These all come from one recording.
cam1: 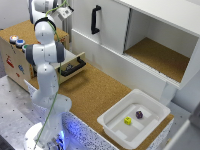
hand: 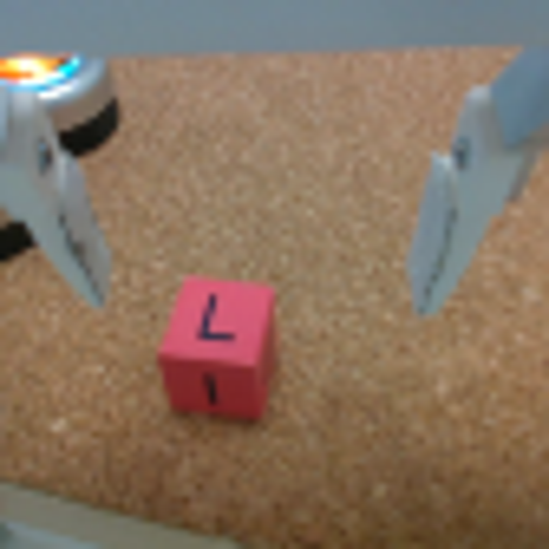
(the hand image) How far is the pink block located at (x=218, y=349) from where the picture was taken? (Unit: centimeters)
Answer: 22.5
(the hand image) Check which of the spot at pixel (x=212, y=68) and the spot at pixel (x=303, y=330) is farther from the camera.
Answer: spot at pixel (x=212, y=68)
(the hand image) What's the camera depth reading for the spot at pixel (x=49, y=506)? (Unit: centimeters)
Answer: 24.2
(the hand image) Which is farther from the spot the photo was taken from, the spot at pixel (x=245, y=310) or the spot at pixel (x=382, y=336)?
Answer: spot at pixel (x=382, y=336)
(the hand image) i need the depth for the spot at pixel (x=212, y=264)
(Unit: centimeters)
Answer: 30.1
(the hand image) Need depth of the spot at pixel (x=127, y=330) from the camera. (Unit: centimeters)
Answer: 27.9
